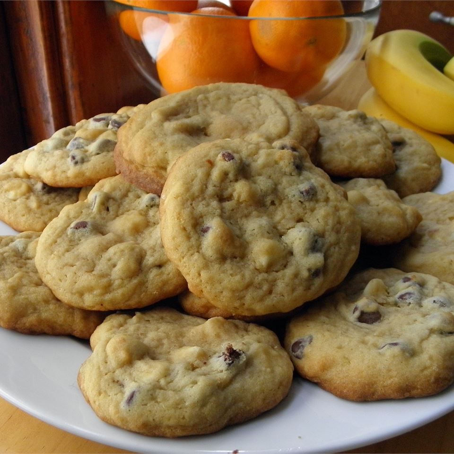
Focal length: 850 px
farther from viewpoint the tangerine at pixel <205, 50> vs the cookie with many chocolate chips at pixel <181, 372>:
the tangerine
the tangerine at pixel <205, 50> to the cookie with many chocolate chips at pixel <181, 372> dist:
25 centimetres
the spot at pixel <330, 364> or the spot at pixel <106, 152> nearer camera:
the spot at pixel <330, 364>
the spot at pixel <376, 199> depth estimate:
41 centimetres
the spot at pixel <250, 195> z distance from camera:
37 centimetres
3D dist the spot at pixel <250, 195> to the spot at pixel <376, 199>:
7 centimetres
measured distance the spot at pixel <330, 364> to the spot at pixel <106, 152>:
16 centimetres
